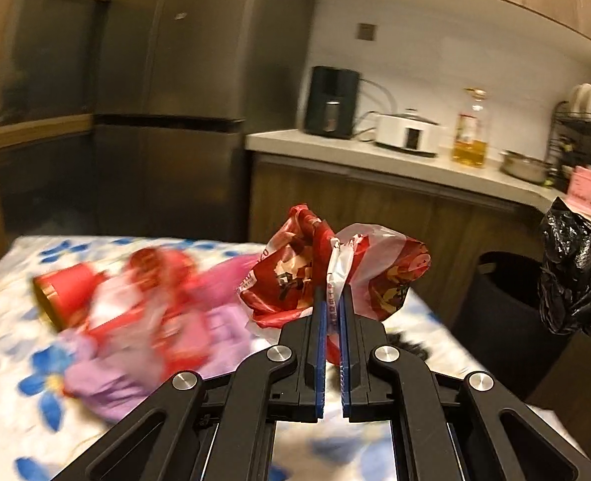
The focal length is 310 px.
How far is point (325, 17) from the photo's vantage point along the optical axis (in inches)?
47.08

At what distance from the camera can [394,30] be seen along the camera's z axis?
1.133 meters

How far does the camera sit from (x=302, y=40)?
115.6 centimetres

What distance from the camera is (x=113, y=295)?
23.3 cm

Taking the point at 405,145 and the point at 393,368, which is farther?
the point at 405,145

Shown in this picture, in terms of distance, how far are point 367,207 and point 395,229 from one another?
11.8 cm

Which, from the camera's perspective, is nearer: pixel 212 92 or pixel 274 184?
pixel 212 92

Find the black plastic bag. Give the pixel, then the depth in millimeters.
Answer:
[573,272], 126 millimeters

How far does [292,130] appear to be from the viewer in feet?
3.972

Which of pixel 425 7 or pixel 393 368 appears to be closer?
pixel 393 368

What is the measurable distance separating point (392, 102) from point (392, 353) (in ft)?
4.657

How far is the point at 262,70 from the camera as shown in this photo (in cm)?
90.0

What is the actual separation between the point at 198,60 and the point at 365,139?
79.3 centimetres

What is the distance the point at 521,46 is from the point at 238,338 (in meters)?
1.688

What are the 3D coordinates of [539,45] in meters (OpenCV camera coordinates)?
(1.196, -0.975, 0.899)

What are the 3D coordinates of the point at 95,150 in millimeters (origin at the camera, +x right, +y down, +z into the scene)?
(-859, -355, 1036)

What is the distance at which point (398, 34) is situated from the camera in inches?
44.78

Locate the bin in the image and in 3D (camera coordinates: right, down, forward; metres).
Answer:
[501, 297], at (0.272, 0.082, 0.334)

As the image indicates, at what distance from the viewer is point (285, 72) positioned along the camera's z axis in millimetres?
1087
